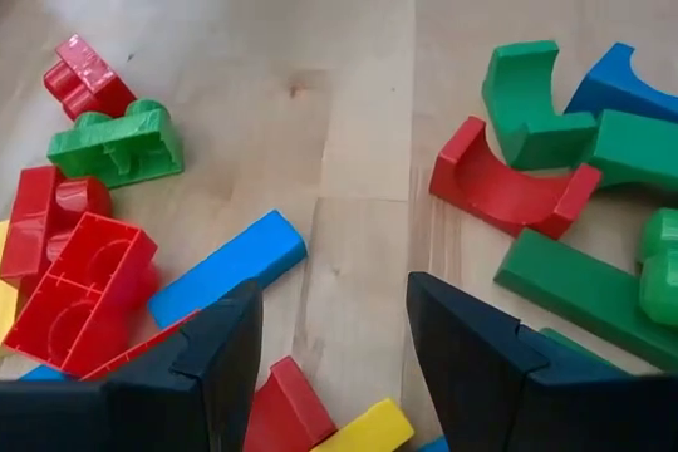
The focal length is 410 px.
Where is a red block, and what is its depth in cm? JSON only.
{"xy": [515, 200], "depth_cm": 18.6}
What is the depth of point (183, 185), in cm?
23.0
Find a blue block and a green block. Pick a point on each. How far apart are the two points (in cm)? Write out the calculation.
Blue block: pixel (266, 249), depth ≈ 18.6 cm
Green block: pixel (543, 137), depth ≈ 18.3 cm
Gap across the image ≈ 13.5 cm
Depth gap = 18.6 − 18.3 = 0.3 cm
Total distance = √(gap across the image² + depth gap²) = √(13.5² + 0.3²) = 13.5 cm
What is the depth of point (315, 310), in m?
0.184
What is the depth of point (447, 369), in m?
0.081
